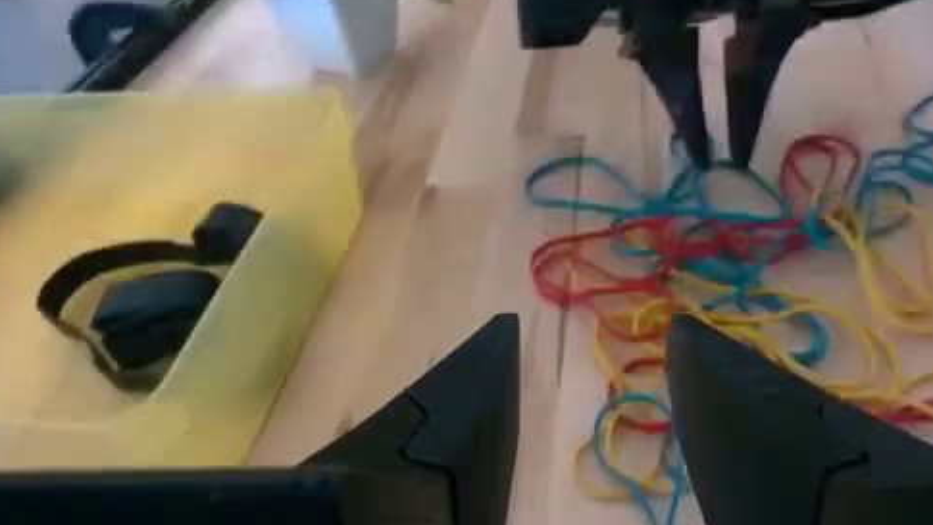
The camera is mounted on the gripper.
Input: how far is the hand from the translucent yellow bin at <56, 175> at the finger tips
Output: approx 404 millimeters
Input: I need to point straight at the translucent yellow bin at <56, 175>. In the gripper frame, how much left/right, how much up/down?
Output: 303 millimeters left, then 40 millimeters down
